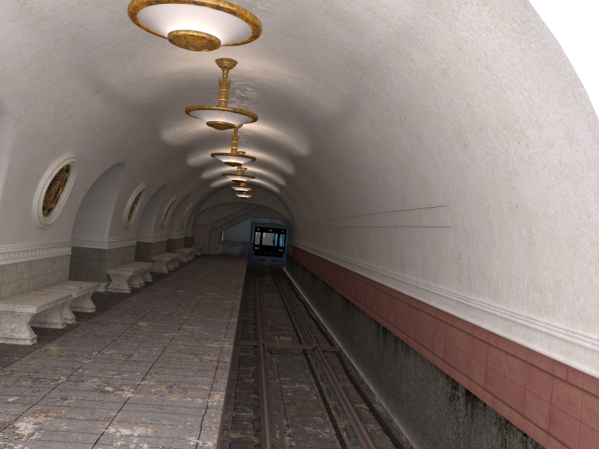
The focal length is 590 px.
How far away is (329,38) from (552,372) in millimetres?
3824

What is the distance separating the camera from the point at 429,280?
24.6ft

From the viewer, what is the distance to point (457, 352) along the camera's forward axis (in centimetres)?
635

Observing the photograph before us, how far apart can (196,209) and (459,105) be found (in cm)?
2673

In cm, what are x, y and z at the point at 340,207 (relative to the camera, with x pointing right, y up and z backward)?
(98, 39, -1401)

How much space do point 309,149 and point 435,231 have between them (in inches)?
236

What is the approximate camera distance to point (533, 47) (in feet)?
12.1

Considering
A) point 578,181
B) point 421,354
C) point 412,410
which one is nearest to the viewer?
point 578,181

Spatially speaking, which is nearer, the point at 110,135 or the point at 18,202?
the point at 18,202

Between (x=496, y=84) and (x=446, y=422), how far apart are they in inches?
162

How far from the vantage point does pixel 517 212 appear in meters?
4.88

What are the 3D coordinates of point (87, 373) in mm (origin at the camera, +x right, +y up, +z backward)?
(-2330, -1633, -6400)

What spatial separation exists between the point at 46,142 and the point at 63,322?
2736 mm

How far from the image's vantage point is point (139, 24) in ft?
14.8

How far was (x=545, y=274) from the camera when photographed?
455cm

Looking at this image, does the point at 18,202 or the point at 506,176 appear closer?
the point at 506,176

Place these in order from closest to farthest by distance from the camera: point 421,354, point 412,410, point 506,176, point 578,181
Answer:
point 578,181, point 506,176, point 421,354, point 412,410

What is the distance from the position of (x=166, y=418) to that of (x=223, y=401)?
786 millimetres

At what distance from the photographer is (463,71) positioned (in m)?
4.66

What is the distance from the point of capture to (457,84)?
4.90m

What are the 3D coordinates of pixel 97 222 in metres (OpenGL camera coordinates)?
(-4.61, 0.05, -13.34)

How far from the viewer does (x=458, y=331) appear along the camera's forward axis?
20.9 ft

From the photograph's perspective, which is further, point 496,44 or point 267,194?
point 267,194
